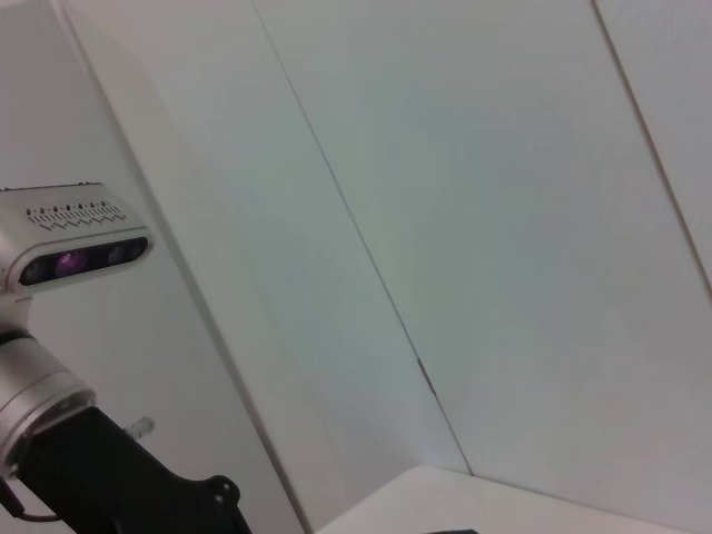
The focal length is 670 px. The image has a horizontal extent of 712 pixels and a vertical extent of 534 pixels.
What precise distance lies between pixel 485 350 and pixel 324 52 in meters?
0.33

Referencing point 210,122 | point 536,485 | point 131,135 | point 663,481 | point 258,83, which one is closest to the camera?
point 663,481

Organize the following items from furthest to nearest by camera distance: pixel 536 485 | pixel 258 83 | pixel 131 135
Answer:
1. pixel 131 135
2. pixel 258 83
3. pixel 536 485

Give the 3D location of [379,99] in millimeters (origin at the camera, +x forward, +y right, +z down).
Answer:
(620, 15, -157)

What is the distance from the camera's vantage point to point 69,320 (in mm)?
1406

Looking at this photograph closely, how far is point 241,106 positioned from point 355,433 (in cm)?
50.1

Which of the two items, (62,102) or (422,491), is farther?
(62,102)

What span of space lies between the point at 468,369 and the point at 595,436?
149 millimetres

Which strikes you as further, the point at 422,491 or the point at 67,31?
the point at 67,31

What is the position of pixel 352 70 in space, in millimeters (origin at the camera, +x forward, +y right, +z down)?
(634, -11, -188)

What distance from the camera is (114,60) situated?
129.5cm

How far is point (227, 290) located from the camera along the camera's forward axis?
4.235 feet

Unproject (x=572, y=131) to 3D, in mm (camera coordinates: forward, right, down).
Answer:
(465, 143, -95)

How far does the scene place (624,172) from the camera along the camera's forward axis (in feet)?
1.46

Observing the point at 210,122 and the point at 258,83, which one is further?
the point at 210,122

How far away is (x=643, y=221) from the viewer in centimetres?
45.0

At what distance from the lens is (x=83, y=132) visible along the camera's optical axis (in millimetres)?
1444

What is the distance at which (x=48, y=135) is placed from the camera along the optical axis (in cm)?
142.1

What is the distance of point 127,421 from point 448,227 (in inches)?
41.54

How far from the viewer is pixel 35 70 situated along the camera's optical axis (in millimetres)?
1423

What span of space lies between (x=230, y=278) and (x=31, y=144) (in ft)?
1.80

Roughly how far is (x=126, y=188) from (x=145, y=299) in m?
0.24

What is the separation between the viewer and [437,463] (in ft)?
2.74
